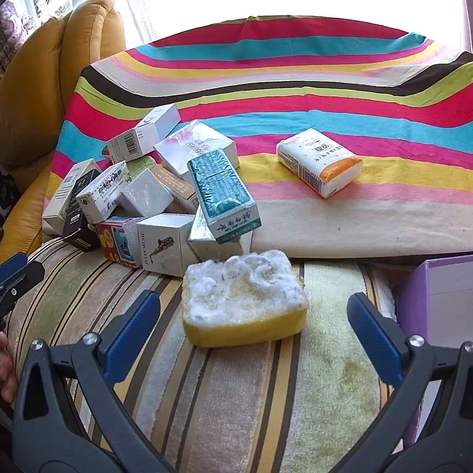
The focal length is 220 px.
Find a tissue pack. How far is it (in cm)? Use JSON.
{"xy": [320, 162], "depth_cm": 18.7}
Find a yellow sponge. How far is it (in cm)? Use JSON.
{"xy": [245, 304], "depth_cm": 10.4}
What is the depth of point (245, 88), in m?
0.378
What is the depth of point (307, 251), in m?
0.176
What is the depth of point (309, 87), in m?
0.350
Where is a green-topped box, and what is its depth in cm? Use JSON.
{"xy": [223, 189], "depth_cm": 13.7}
